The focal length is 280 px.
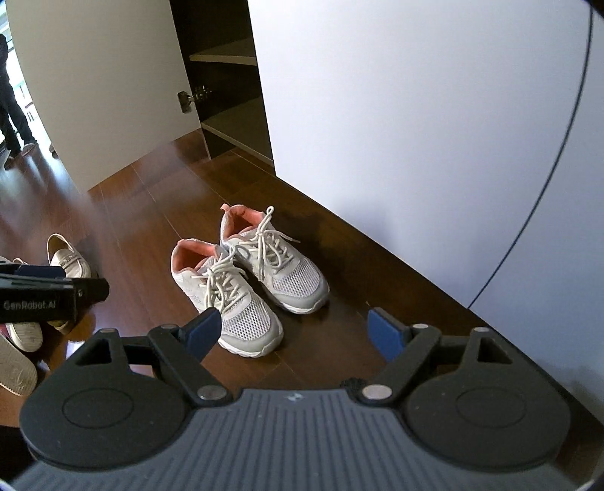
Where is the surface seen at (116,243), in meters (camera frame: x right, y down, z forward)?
(-0.483, -0.022, 0.615)

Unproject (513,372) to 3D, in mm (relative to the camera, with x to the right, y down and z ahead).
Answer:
(59, 34, 57)

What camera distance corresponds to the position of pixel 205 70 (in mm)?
569

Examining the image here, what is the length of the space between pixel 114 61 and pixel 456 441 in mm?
735

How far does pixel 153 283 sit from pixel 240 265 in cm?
21.5

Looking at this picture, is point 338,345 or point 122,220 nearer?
point 338,345

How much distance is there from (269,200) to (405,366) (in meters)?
0.619

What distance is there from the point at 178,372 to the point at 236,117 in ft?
2.379

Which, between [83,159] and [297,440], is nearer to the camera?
[297,440]

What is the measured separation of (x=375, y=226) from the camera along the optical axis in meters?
0.342

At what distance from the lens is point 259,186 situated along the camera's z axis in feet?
2.291

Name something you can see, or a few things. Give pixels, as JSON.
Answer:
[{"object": "silver loafer", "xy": [68, 257]}]

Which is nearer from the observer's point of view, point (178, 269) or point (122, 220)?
point (178, 269)

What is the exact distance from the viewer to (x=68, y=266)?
0.489 m

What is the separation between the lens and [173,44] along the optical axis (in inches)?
18.46

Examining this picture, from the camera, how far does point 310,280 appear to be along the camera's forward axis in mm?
448

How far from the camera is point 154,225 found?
2.095 feet

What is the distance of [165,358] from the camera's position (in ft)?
0.222
